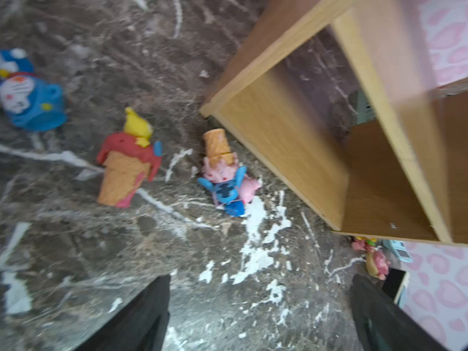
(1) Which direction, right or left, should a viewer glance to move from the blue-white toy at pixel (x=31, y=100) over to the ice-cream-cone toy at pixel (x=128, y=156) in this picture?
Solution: right
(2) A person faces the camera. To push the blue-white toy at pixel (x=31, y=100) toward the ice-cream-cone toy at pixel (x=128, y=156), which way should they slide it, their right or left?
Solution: left
